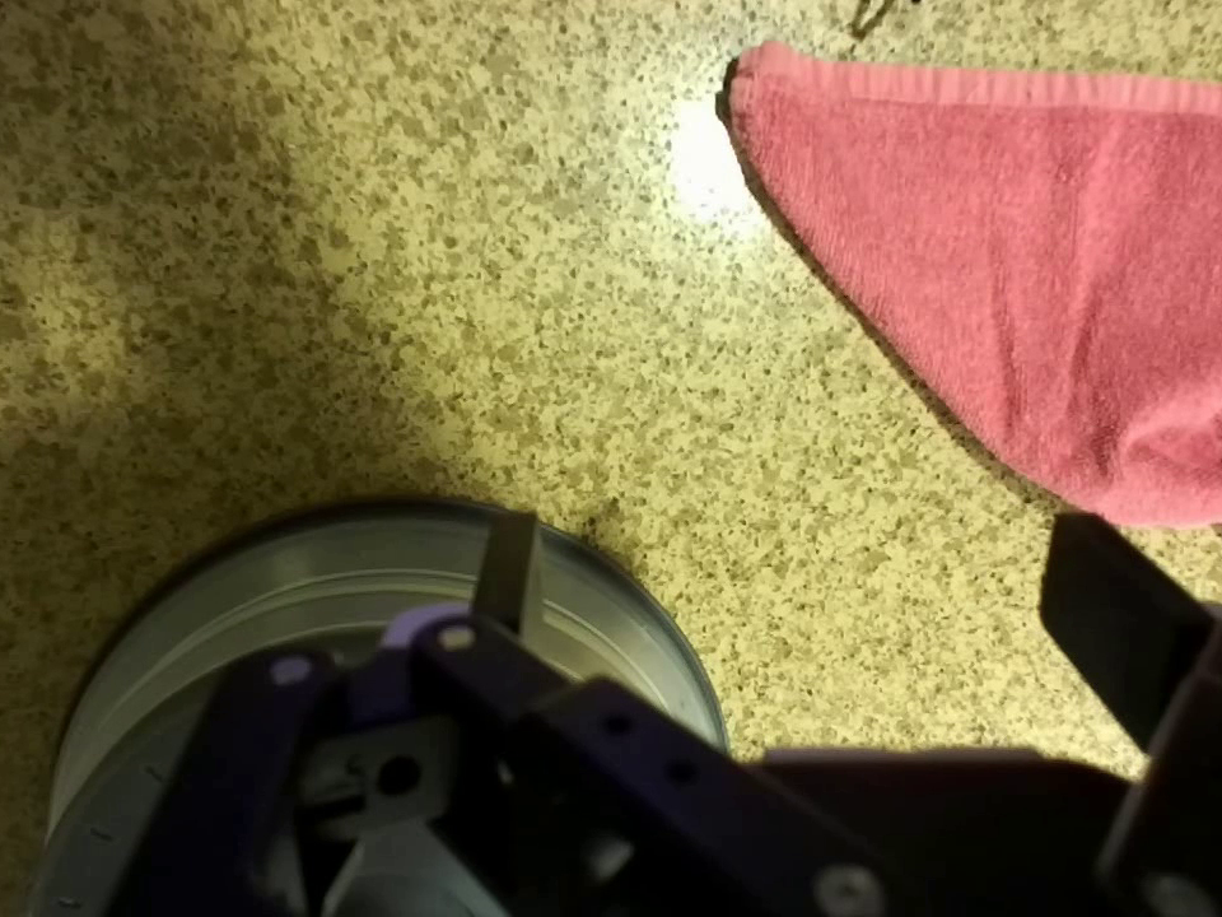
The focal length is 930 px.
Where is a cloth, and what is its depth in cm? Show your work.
Pixel: (1054, 268)
Endpoints: (1052, 491), (1084, 75)
Size in pixels = √((1084 - 1052)² + (491 - 75)²) = 417 px
Actual size ≈ 15.7 cm
Depth = focal length · actual size / size in pixels = 930 · 15.7 / 417 = 35.0 cm
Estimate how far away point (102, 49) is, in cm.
31.0
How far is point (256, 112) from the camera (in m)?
0.32
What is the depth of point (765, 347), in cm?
35.6
